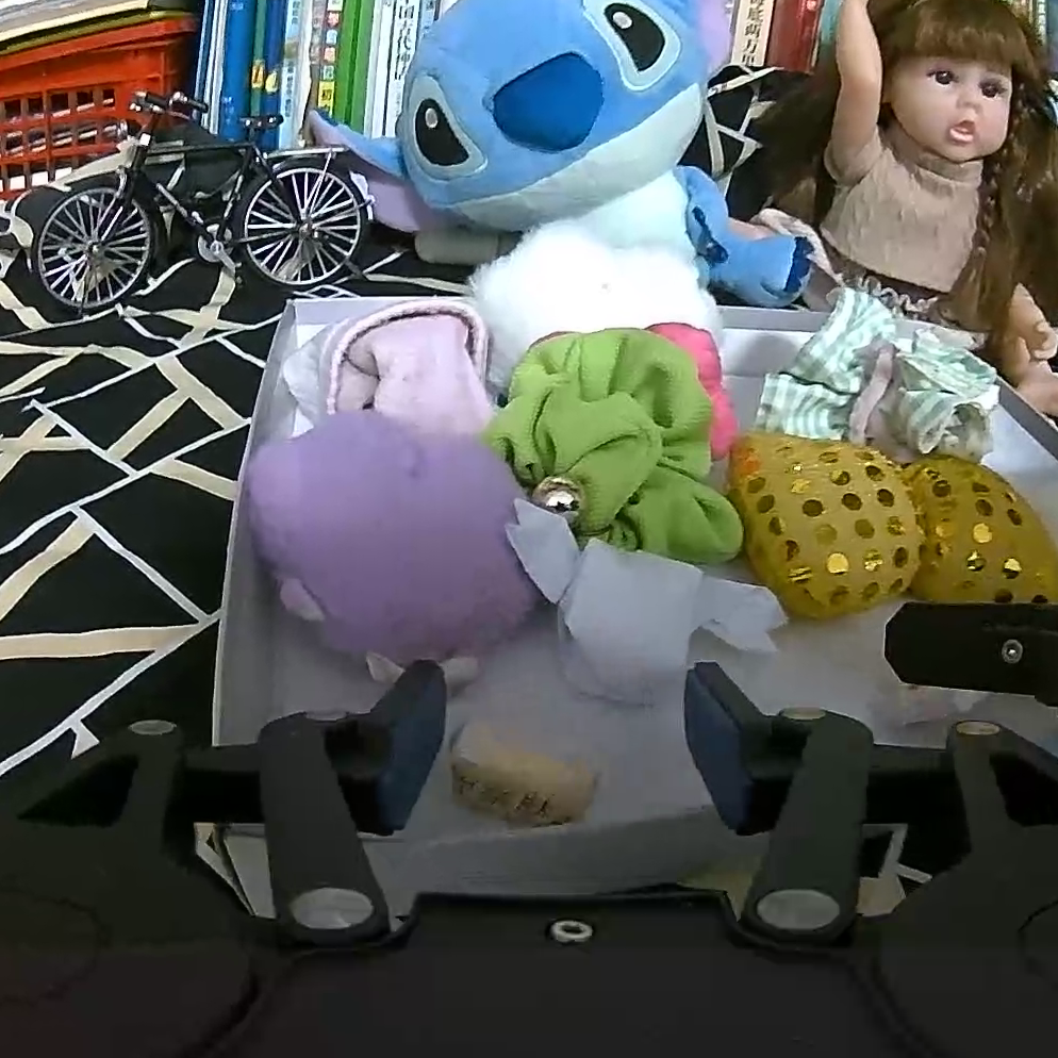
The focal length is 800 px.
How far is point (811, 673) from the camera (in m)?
0.204
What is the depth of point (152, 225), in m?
0.351
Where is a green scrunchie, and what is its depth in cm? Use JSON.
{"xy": [607, 413], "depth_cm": 21.8}
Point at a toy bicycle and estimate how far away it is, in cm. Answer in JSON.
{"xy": [282, 216], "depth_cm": 37.5}
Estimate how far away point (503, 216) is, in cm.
35.6
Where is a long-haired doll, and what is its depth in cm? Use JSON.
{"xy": [926, 145], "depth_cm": 36.6}
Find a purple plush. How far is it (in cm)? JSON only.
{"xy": [376, 519], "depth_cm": 18.5}
